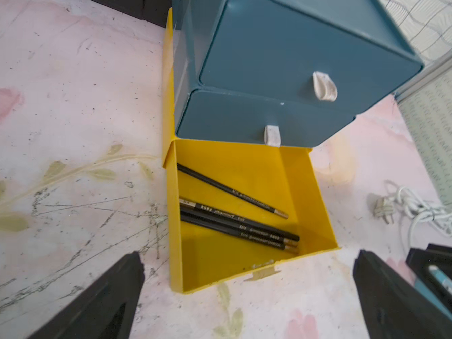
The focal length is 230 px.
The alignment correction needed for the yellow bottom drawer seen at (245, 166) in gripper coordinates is 4 mm to the left and 96 mm down.
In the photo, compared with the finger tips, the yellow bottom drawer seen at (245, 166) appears higher.
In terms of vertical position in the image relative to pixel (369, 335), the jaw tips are further up.
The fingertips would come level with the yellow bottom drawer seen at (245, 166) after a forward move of 218 mm.
